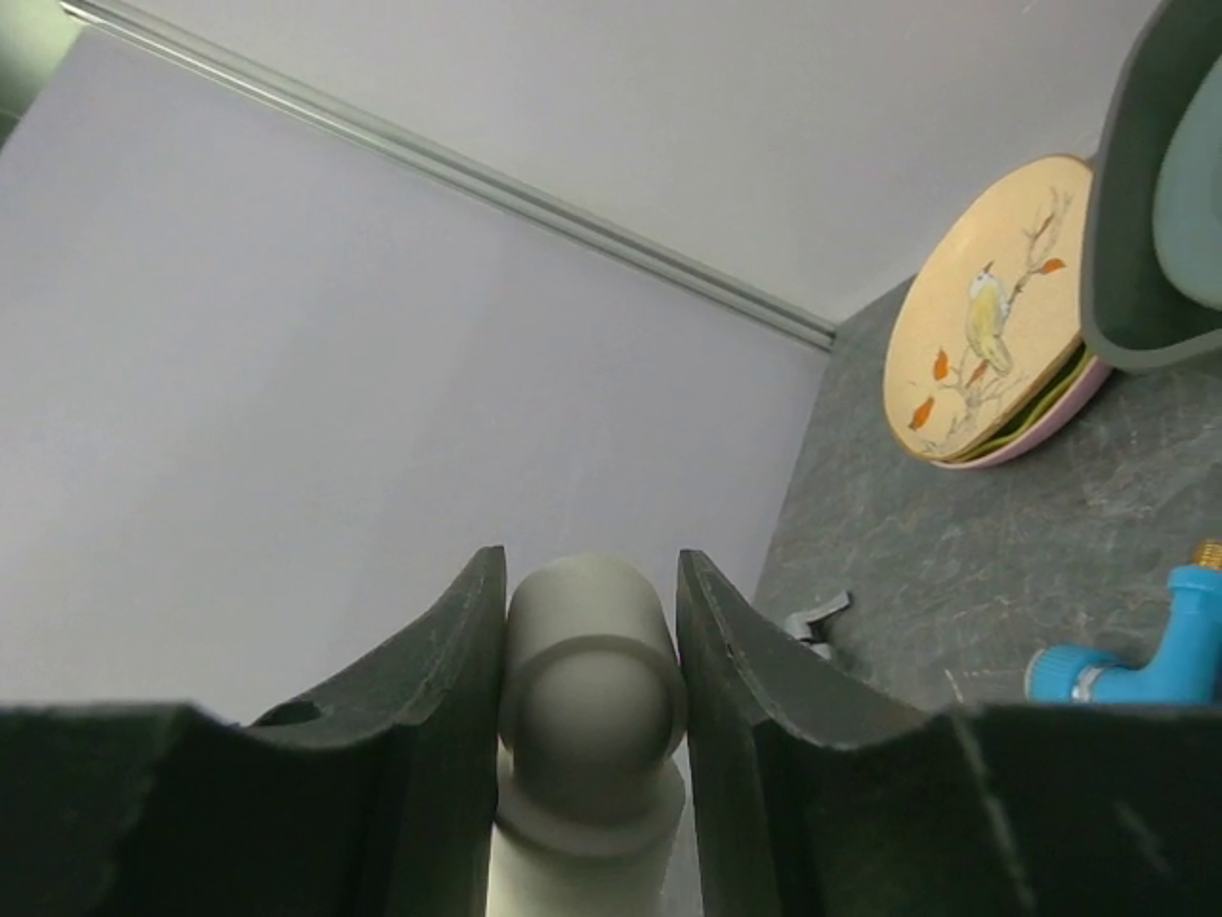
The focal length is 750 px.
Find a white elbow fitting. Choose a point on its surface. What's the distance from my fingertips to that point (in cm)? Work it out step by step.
Where the fingertips would meet: at (597, 564), depth ≈ 14.9 cm
White elbow fitting: at (592, 698), depth ≈ 11.9 cm
Forward = object depth − fingertip depth = 11.9 − 14.9 = -3.0 cm
Right of the fingertips ≈ 0.0 cm
Down from the fingertips ≈ 1.7 cm
Total distance = √(forward² + right² + down²) = √((-3.0)² + 0.0² + 1.7²) = 3.4 cm
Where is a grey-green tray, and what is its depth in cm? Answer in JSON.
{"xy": [1142, 325], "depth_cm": 34.7}
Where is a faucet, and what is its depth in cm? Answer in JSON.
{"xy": [1072, 673], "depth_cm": 31.9}
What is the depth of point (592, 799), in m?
0.120
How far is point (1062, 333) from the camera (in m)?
0.413
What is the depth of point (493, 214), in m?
0.881
